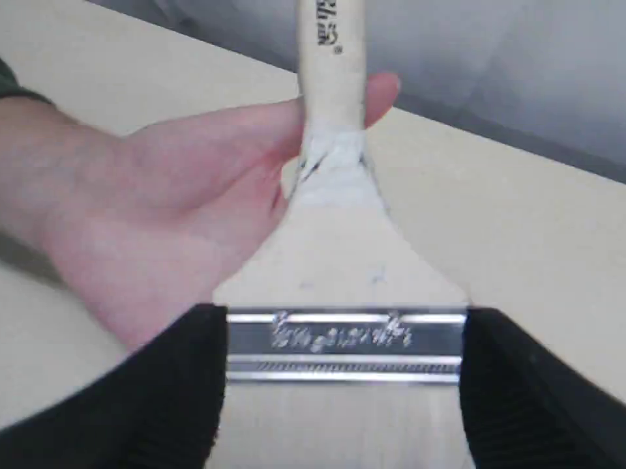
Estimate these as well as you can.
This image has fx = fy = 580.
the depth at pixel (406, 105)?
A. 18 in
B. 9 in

A. 18 in

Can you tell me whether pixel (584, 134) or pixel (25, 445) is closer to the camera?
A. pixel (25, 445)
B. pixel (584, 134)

A. pixel (25, 445)

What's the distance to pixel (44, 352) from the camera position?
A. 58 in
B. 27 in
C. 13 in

C. 13 in

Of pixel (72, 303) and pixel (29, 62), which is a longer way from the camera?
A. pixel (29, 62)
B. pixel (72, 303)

A. pixel (29, 62)

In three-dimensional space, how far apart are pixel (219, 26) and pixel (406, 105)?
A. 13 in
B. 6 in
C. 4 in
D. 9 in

B. 6 in

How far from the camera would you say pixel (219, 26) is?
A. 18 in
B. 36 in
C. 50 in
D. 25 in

A. 18 in

